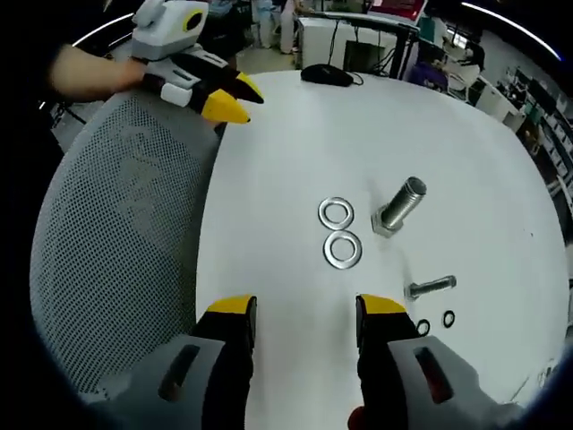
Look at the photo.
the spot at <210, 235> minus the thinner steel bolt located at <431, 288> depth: 2.7 in
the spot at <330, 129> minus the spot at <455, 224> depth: 2.9 in
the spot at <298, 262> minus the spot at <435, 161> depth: -2.3 in
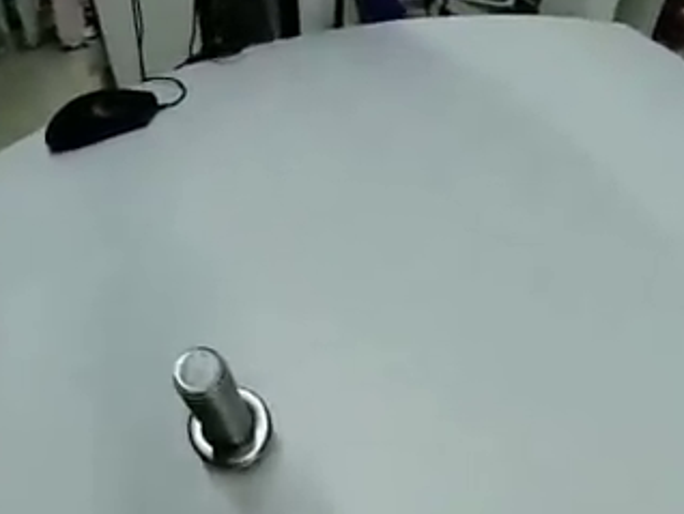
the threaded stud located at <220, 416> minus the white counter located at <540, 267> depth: -4.4 in
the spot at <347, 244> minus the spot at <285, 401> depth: 2.7 in
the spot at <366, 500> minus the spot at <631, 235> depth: -4.6 in
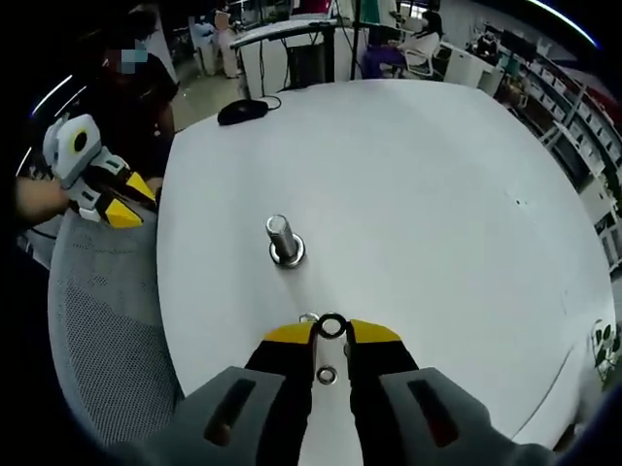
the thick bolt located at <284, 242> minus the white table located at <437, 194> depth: -3.3 in
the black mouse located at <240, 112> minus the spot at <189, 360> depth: 7.0 in
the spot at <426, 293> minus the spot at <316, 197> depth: -2.4 in
